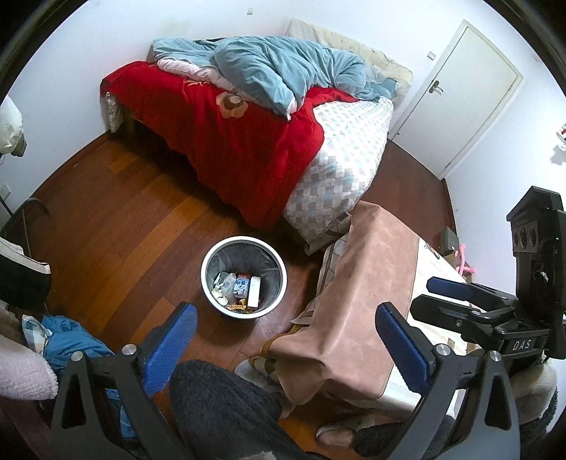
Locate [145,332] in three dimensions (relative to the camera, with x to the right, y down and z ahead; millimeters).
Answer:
(-507, 337, 622)

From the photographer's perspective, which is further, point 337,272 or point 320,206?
point 320,206

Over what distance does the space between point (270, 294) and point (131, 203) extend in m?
0.793

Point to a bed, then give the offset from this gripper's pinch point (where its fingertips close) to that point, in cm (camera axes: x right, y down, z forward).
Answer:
(269, 134), offset (-5.0, -37.4, 51.6)

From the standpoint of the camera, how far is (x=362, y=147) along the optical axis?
0.783m

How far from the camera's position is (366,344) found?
0.416 m

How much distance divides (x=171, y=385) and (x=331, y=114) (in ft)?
3.647

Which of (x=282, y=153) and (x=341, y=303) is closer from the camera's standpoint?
(x=341, y=303)

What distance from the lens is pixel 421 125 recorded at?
187.8cm

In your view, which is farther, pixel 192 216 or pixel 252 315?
pixel 192 216

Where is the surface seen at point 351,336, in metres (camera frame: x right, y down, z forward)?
(0.143, 0.208, 0.418)

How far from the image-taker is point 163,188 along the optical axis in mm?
945

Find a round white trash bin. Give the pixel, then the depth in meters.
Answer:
(243, 280), 0.747 meters

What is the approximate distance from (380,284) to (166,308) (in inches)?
28.46

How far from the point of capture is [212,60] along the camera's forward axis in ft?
2.163

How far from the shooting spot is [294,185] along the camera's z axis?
723 mm

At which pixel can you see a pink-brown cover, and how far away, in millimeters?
(360,318), 444 millimeters

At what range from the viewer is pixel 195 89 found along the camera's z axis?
2.160 ft

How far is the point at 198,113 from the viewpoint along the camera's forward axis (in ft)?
2.210

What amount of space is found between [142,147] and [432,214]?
233.8 cm
